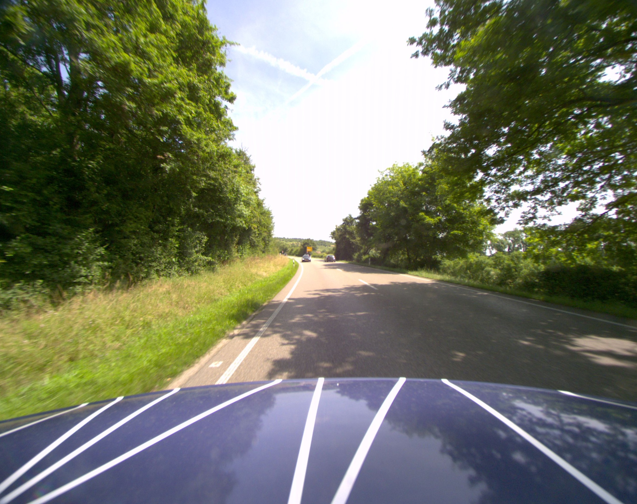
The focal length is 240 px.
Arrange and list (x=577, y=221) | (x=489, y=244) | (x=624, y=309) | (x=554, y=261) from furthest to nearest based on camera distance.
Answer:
(x=489, y=244), (x=554, y=261), (x=577, y=221), (x=624, y=309)

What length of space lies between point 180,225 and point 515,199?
14890 mm

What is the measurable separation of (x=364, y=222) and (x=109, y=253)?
28.0 m

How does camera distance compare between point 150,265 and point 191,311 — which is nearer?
point 191,311

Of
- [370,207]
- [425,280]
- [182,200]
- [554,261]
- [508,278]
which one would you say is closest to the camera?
[554,261]

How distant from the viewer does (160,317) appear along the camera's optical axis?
6.29 m

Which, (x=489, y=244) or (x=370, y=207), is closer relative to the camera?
(x=489, y=244)

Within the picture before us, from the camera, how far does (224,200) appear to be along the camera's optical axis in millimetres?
14298

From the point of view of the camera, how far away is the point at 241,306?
290 inches

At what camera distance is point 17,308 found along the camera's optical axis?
16.9ft

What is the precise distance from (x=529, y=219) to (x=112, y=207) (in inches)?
608

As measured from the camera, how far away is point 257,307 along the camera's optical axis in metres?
7.73

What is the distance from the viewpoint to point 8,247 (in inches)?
220

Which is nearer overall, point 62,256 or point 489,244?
point 62,256

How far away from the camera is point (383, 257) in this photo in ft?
111

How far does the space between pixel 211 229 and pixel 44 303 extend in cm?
1159

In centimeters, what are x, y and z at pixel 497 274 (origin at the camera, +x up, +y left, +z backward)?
(-343, -2744, -3650)

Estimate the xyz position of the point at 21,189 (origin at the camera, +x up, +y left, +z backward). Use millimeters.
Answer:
(1352, 6503, -5380)

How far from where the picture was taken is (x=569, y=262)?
33.8ft

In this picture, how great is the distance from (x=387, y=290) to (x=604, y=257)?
8.92 meters

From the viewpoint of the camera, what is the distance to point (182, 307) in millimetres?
7398

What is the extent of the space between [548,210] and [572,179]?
1666 millimetres

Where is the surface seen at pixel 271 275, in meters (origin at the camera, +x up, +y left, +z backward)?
(-1.87, 3.70, -18.79)
